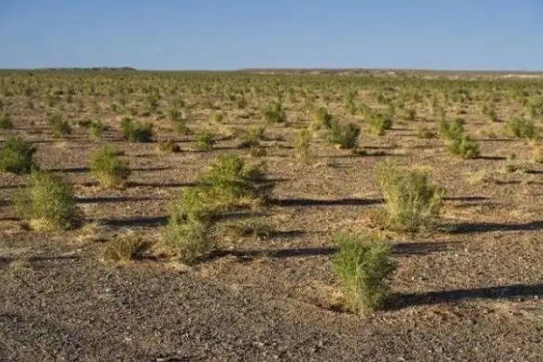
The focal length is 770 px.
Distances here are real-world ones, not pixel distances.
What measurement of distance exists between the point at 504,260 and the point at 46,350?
721 centimetres

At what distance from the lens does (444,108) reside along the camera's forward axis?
162 ft

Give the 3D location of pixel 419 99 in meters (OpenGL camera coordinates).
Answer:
(11.45, 6.30, -59.82)

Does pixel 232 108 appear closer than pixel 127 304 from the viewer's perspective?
No

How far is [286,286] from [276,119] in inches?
1067

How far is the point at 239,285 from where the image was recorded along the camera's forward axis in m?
10.7

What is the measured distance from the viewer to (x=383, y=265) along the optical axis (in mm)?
9590

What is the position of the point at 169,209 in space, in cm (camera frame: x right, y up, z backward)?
(-180, -51, -1366)

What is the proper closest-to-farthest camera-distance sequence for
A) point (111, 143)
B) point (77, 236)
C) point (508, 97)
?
point (77, 236), point (111, 143), point (508, 97)

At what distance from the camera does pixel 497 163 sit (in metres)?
23.8

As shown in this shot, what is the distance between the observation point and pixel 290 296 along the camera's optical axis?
401 inches

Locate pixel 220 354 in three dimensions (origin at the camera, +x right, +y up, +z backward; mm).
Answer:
(-534, -1806, -8012)

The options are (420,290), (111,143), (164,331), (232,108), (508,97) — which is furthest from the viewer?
(508,97)

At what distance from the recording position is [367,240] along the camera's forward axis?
1265 cm

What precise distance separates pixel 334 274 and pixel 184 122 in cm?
2663

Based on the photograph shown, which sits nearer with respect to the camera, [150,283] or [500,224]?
[150,283]

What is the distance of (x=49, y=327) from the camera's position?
879 centimetres

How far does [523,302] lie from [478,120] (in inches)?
1289

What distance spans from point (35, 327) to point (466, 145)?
1830 centimetres

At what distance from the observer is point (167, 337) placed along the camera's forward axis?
28.0ft

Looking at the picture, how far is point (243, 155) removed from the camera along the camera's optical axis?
84.0ft

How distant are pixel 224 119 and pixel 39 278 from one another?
29304 mm

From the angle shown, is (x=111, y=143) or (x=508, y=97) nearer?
(x=111, y=143)
